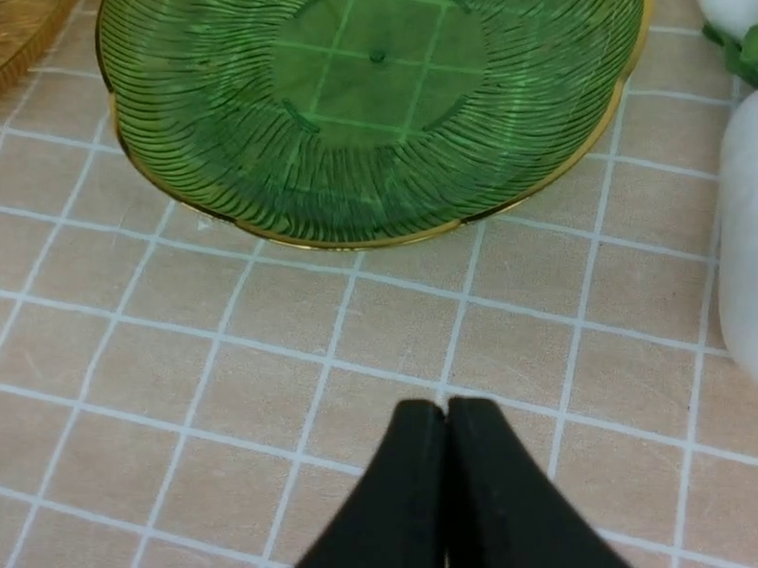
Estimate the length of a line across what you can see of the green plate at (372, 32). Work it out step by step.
Real span ~ 22.1 cm
Edges: (100, 62), (633, 62)
Span in pixels = 633 - 100 = 533 px
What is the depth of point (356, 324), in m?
0.371
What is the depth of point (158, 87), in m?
0.388
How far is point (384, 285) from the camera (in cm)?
37.6
